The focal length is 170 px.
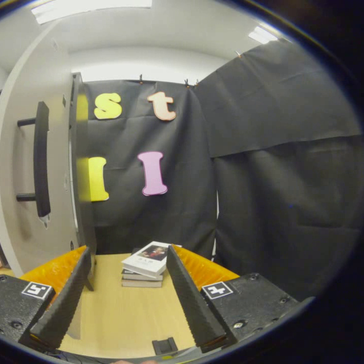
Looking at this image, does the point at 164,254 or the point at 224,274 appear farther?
the point at 164,254

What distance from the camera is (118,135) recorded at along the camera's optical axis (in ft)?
2.761

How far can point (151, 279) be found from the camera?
0.540 metres

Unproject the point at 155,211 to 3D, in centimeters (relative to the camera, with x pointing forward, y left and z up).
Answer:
(85.3, 14.2, -18.2)

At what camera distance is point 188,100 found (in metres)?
0.920

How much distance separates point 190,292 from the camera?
0.255 ft

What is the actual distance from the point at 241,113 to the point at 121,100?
70.4 cm

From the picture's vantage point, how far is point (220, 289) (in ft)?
0.236

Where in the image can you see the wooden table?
(116, 313)

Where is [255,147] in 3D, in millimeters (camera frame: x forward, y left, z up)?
(674, -350, 172)

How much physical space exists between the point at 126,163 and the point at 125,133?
0.207 meters

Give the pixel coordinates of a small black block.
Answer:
(164,346)

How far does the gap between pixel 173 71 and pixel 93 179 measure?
1.049 meters

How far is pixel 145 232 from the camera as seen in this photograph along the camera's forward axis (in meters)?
0.840

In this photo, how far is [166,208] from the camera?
2.837ft

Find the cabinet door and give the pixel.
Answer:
(20,202)

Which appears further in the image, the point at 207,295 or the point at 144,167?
the point at 144,167

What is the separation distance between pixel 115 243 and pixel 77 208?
53.3cm

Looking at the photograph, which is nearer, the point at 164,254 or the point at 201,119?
the point at 164,254

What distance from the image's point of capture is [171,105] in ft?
2.944
